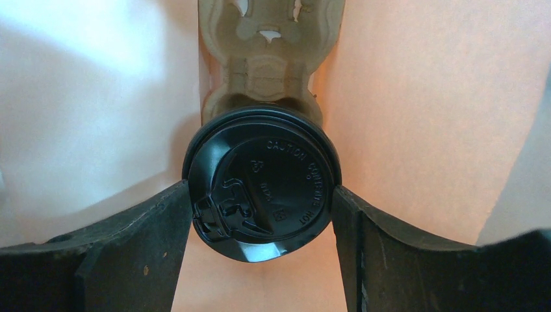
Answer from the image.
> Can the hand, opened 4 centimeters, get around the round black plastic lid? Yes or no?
no
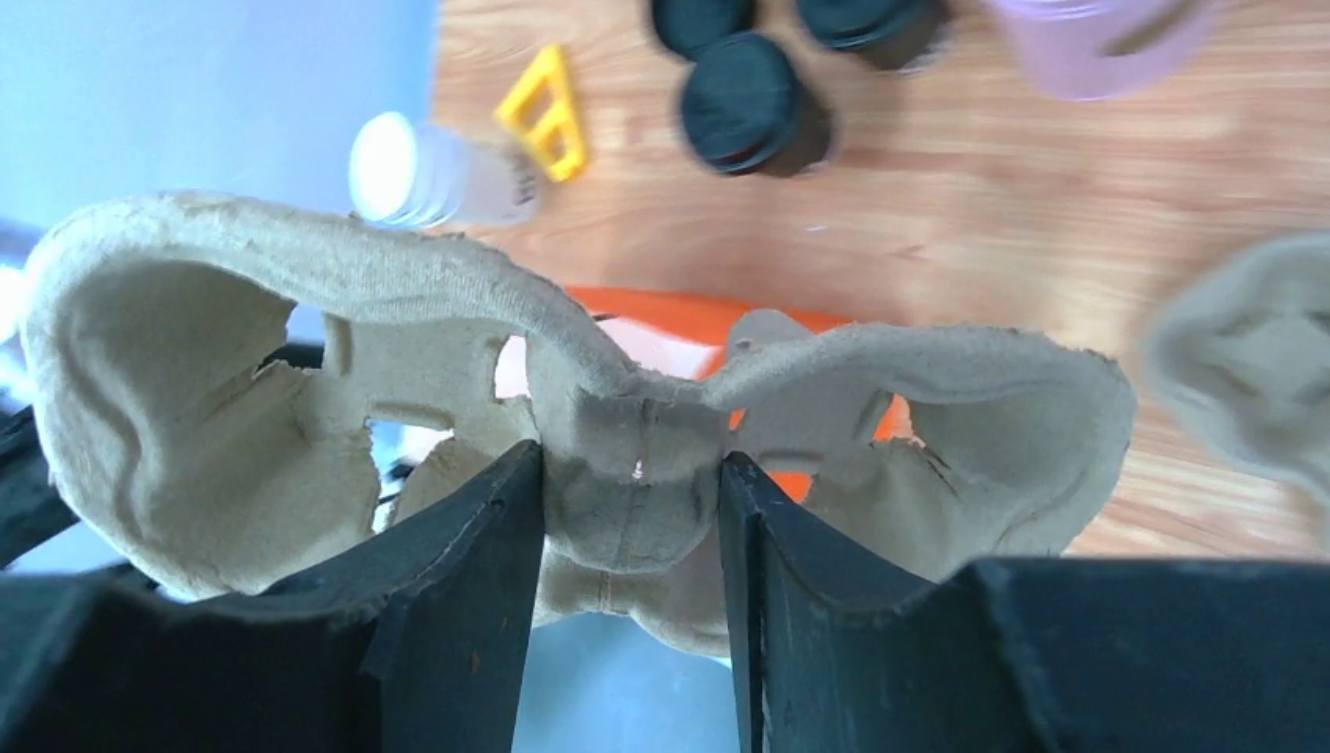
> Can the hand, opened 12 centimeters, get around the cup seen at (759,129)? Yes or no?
yes
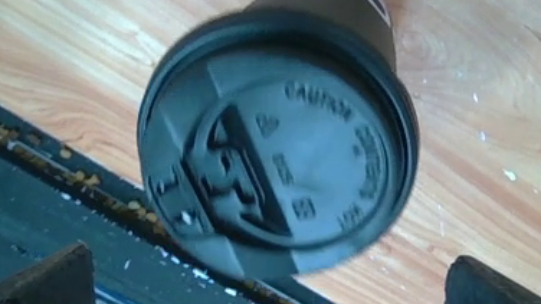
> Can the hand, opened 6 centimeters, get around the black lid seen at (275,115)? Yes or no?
no
